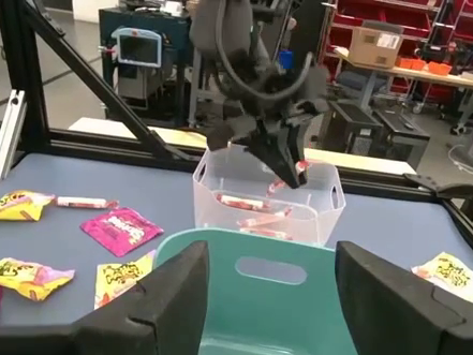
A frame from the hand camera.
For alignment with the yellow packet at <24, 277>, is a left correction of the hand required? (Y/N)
Y
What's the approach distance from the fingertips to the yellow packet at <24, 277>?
That'd be 7.2 inches.
